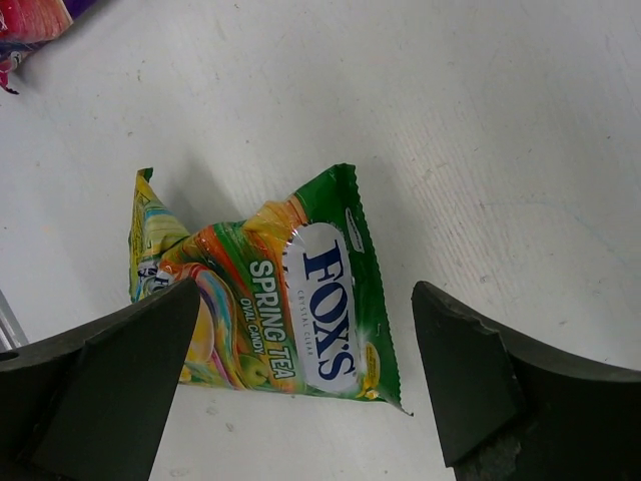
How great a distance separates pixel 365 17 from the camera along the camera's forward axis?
20.2cm

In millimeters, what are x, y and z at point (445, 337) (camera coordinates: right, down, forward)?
(36, 26, 113)

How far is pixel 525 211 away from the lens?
0.205m

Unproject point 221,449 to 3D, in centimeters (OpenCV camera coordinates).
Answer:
(-6.4, 13.2, 25.3)

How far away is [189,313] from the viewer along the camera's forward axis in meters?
0.142

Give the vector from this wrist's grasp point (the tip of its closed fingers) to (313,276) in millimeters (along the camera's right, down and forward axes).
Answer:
(3, -3, 28)

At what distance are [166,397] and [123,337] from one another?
36mm

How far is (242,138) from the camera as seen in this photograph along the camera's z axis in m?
0.220

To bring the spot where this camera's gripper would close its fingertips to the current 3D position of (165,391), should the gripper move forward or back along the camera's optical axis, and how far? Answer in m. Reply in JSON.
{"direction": "back", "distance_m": 0.028}

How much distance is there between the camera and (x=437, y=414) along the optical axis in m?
0.120

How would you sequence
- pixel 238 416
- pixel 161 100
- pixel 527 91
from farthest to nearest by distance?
pixel 238 416 > pixel 161 100 > pixel 527 91

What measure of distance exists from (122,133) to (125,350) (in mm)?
177

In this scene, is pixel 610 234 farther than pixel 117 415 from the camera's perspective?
Yes

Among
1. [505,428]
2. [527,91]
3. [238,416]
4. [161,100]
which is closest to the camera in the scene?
[505,428]

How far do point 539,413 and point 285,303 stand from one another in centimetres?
12.7

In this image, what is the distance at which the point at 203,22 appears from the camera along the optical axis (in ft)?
0.702

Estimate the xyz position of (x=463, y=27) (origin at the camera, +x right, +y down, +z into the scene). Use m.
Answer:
(0.072, -0.110, 0.196)

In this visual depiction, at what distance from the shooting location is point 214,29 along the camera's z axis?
8.41 inches

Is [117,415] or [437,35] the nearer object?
[117,415]

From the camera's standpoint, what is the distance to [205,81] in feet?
0.717

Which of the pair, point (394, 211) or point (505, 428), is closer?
point (505, 428)

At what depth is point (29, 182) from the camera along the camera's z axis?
244 millimetres

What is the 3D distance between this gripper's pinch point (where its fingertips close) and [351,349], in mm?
70

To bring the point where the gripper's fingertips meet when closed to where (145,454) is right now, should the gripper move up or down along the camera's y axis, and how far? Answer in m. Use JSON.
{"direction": "down", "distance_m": 0.041}

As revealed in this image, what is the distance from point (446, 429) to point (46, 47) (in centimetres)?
28.6

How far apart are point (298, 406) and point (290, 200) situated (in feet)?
0.448

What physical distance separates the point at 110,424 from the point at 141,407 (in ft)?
0.049
